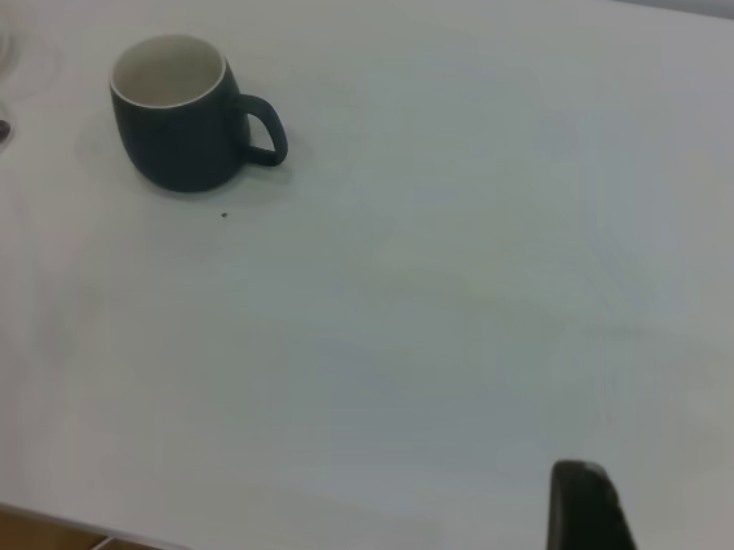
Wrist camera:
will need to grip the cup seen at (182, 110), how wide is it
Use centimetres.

I'd put it at 9 cm.

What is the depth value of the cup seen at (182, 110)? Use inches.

21 in from the camera.

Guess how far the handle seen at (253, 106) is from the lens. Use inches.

The handle seen at (253, 106) sits about 22 in away.

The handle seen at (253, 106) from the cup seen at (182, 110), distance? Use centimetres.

~6 cm

